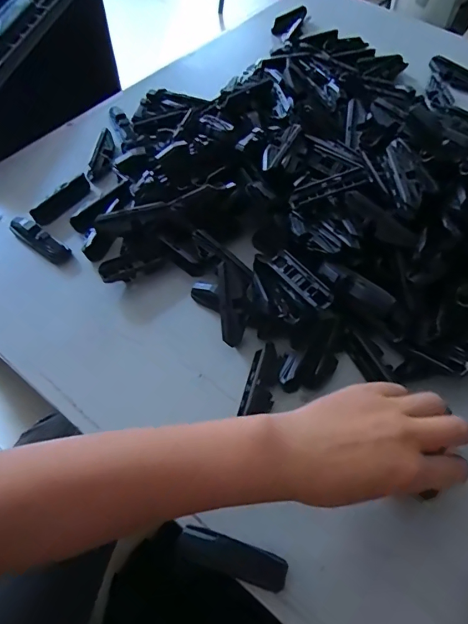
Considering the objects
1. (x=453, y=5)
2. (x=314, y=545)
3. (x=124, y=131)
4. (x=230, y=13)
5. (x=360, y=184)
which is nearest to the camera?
(x=314, y=545)

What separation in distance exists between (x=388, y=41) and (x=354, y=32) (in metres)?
0.052

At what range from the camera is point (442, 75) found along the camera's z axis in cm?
61.8

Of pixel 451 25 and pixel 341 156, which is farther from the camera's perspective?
pixel 451 25

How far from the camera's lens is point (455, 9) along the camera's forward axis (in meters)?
1.701

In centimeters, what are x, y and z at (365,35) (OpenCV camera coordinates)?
(19.9, -41.8, 66.6)

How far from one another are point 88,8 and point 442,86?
1.749 ft

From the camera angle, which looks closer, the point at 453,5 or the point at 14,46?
the point at 14,46

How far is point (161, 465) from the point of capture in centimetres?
25.2

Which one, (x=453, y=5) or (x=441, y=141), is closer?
(x=441, y=141)

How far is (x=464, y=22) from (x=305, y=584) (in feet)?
6.972

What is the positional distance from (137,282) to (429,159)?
292 mm

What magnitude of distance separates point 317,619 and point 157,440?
158mm

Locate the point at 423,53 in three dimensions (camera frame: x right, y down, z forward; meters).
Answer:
(0.279, -0.380, 0.649)

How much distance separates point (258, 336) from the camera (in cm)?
39.9

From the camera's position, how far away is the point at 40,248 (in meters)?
0.431

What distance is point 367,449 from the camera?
0.880 feet

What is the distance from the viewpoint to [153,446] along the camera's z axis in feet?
0.835

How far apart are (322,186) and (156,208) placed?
6.22 inches

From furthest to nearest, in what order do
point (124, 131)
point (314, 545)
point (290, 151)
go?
point (124, 131) → point (290, 151) → point (314, 545)

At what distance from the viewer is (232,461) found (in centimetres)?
26.2

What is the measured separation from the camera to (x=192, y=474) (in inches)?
10.08

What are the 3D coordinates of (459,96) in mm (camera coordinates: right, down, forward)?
(314, -300, 614)
